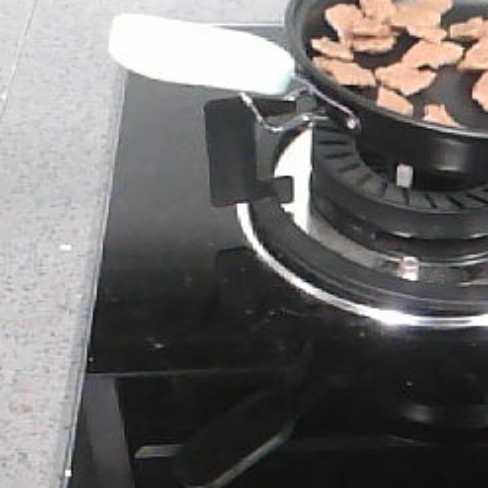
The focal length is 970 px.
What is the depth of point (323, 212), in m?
0.417
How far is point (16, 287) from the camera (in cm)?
40.8
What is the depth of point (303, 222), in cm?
41.8
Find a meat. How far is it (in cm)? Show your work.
Pixel: (409, 80)
Endpoints: (375, 73), (427, 84)
Span in pixels = √((427 - 375)² + (84 - 73)²) = 53 px
Actual span ≈ 2.2 cm
Depth = focal length × actual span / span in pixels = 970 × 2.2 / 53 = 40.3 cm
